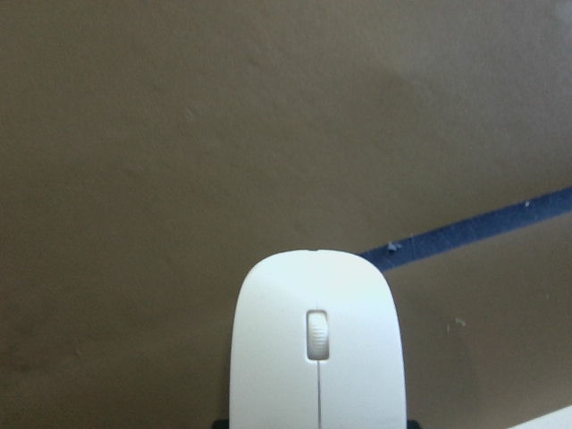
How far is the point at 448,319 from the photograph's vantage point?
0.17 metres

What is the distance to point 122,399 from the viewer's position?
16.3cm

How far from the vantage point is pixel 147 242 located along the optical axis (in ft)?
0.55

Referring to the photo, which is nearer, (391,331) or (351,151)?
(391,331)

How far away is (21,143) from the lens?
167 mm

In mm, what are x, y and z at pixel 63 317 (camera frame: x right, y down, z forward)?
(-88, 40, 164)

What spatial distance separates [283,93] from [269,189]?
0.04 m

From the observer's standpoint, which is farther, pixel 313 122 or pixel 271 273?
pixel 313 122

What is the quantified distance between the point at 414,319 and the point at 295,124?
9.3 centimetres

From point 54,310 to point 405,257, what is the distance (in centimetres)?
14.1

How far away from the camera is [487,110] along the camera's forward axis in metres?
0.17

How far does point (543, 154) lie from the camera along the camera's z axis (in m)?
0.17

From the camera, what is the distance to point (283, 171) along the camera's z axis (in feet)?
0.56

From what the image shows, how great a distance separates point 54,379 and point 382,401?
0.413 ft

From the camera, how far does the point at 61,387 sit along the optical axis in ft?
0.53

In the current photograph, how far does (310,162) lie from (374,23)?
0.211 ft

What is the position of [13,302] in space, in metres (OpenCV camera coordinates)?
(-0.108, 0.034, 0.163)

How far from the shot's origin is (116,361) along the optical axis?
16.3 centimetres

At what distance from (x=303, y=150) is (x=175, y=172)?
5.3 cm

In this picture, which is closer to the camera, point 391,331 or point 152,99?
point 391,331

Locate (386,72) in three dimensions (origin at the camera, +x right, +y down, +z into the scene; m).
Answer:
(0.042, -0.060, 0.173)
